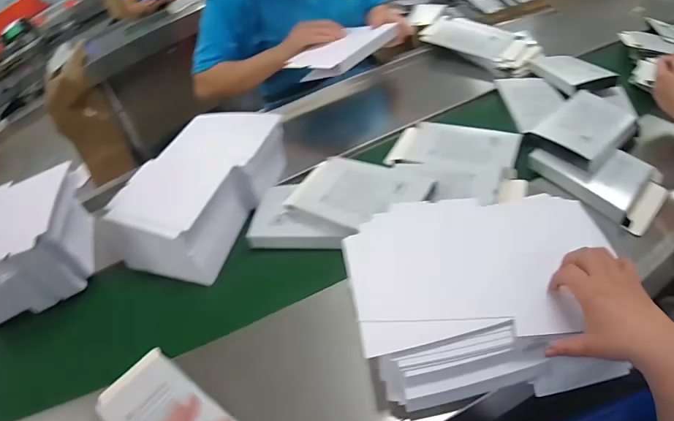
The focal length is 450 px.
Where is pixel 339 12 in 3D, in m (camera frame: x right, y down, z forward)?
(0.014, -0.437, 0.925)

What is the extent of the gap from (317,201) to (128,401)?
1.269ft

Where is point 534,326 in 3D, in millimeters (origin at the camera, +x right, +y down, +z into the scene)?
(198, 112, 404)

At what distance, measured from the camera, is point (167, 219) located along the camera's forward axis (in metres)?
0.626

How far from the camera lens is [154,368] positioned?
51.8 centimetres

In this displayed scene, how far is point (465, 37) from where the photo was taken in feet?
3.147

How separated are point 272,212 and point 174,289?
20.0 cm

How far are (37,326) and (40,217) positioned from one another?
223 millimetres

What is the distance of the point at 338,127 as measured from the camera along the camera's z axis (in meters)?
1.064

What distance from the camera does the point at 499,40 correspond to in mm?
939

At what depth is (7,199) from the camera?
627 mm

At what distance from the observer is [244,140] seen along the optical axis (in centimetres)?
73.0

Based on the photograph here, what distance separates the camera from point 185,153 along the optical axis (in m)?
0.726

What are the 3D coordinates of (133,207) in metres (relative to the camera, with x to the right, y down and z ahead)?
(-0.319, -0.007, 0.658)

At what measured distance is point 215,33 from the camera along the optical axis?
0.892 meters
